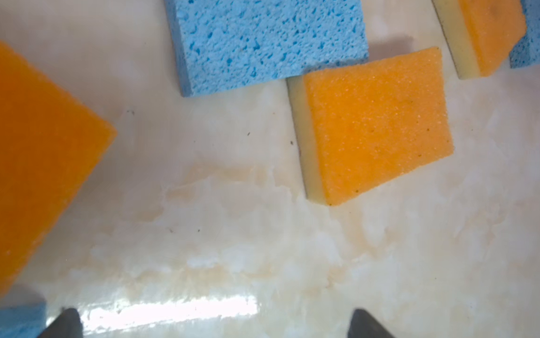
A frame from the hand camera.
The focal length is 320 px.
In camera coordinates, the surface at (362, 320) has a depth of 3.7 in.
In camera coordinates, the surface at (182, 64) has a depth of 5.5 in.
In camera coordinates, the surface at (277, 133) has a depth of 7.3 in.
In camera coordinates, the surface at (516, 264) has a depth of 13.7 in.
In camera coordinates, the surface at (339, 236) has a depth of 8.5 in.
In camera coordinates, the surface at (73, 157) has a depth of 4.3 in.
